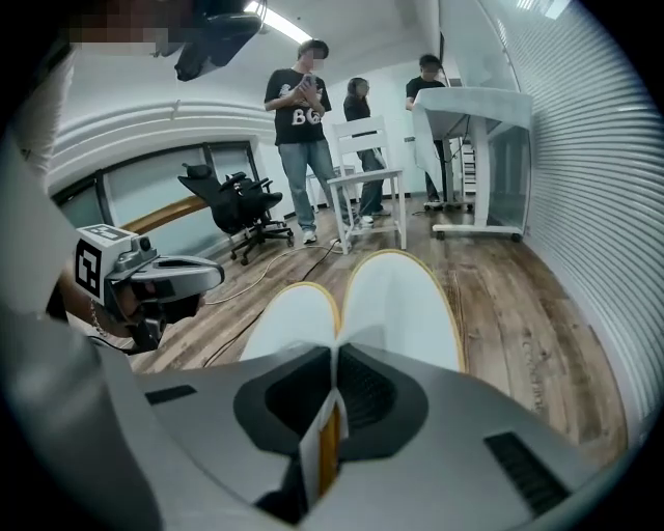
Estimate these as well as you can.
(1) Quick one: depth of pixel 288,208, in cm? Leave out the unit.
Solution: 317.1
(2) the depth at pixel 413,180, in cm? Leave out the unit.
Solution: 237.5
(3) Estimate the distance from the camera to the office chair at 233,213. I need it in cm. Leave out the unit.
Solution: 102.4
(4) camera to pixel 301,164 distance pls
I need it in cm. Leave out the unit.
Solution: 100.7
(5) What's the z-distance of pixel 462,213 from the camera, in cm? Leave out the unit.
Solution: 124.9
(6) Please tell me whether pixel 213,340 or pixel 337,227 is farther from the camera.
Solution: pixel 337,227
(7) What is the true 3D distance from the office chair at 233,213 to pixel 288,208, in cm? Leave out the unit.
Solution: 233.0
